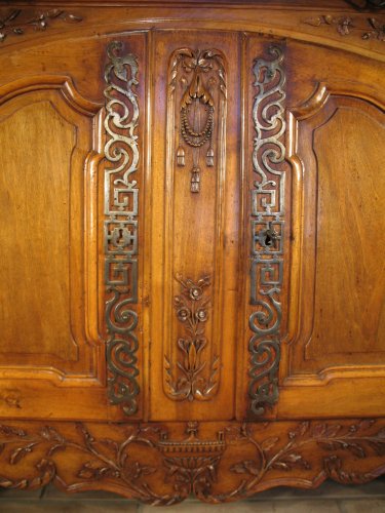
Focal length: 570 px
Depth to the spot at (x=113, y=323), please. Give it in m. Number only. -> 0.879
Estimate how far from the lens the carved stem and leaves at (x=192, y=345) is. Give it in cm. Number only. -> 88.1
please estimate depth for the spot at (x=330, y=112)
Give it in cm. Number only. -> 86.6
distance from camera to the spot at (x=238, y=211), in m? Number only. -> 0.870
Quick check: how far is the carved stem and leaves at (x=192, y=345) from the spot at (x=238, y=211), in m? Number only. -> 0.218
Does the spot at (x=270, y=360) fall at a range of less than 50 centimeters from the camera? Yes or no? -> no
